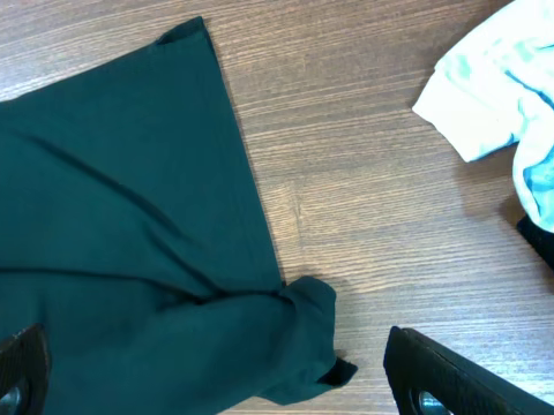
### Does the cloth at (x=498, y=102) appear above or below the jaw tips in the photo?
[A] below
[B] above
[B] above

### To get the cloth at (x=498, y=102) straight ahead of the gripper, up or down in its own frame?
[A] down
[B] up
[B] up

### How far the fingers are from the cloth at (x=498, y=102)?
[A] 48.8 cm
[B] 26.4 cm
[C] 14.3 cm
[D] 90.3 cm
[B] 26.4 cm

